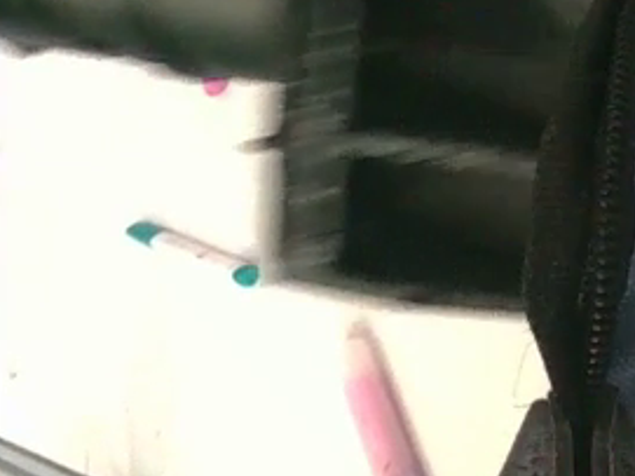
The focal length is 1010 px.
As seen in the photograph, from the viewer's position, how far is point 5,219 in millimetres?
839

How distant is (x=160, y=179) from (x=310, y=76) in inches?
20.45

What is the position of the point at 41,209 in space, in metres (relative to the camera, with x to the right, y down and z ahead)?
(-0.186, -0.018, 0.794)

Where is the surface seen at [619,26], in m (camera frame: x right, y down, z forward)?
(0.043, -0.030, 0.140)

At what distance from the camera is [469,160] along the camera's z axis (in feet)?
0.509

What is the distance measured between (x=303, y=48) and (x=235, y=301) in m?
0.457

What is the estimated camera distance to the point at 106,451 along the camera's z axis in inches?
28.61

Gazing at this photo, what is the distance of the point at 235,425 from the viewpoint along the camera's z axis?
23.91 inches

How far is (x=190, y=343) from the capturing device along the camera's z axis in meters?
0.641

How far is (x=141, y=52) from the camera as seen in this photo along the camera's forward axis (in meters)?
0.226

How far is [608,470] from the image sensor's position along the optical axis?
108 millimetres

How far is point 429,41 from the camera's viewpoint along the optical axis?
154 millimetres

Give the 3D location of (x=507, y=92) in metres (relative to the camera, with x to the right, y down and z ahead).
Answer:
(0.029, -0.022, 0.154)

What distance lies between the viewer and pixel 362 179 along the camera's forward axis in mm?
155

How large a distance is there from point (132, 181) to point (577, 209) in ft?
1.894
